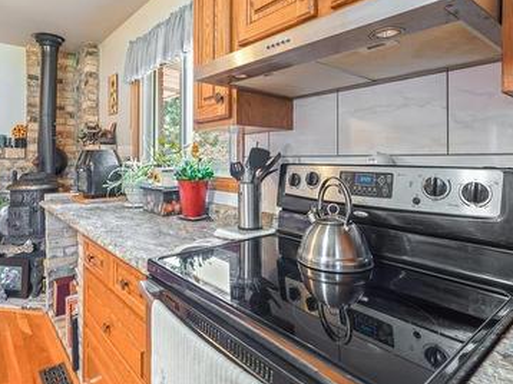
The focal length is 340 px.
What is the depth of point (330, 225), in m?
0.874
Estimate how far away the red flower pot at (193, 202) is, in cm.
164.6
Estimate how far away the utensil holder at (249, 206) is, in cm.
132.3
